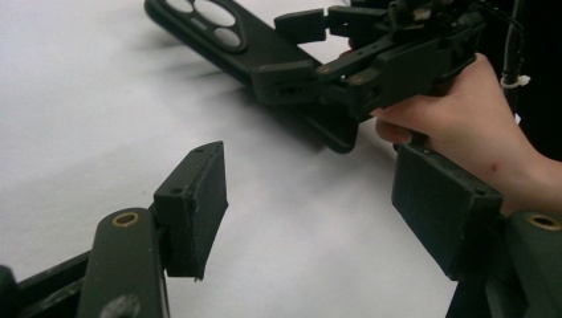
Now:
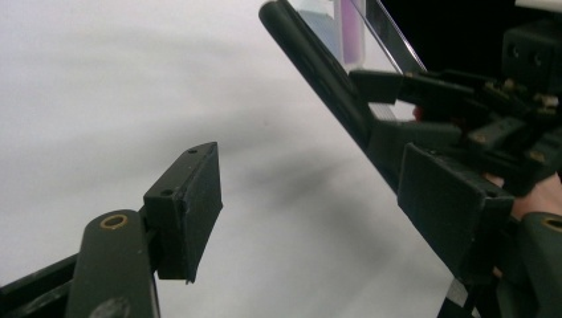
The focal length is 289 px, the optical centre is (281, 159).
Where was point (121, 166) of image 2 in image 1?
[166, 88]
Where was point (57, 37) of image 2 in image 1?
out of view
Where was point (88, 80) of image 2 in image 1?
[119, 18]
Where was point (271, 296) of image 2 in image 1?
[323, 192]
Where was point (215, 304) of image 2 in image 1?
[275, 198]
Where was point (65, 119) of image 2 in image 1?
[109, 52]
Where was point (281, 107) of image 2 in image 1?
hidden
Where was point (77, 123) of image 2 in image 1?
[120, 55]
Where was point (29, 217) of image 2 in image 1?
[102, 131]
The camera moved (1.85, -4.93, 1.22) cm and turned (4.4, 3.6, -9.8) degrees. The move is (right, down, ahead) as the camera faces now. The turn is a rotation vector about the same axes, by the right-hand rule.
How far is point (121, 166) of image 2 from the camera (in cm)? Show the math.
In image 1: (166, 88)
Lens distortion: small
With the camera's turn undone = (166, 88) rotated by (-4.4, -3.6, 9.8) degrees = (159, 89)
Parallax in y = 89 - 166 = -77 px
Pixels from centre = 89 - 159 = -70 px
Depth = (focal length * move down - pixels from centre * move ahead) / parallax = (289 * (-4.93) - (-70) * 1.22) / (-77) = (-1424.77 - (-85.4)) / (-77) = -1339.37 / (-77) = 17.4 cm
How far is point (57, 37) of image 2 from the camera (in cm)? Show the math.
In image 1: out of view, so can't triangulate
Depth by eye ~ 18.6 cm
